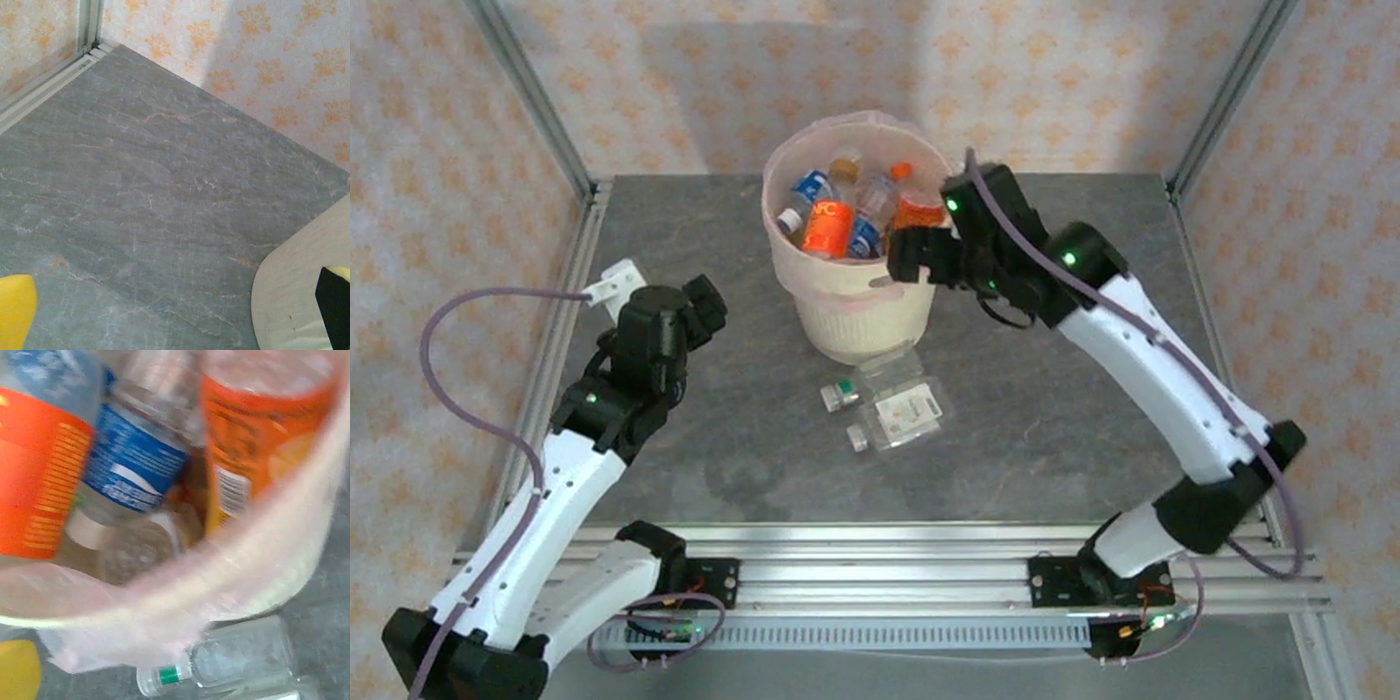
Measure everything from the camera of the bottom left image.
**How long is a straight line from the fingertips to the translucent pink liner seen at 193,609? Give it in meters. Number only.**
0.045

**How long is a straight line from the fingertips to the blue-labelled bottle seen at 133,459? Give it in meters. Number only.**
0.147

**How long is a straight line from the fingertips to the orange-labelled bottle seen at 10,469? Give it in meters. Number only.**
0.138

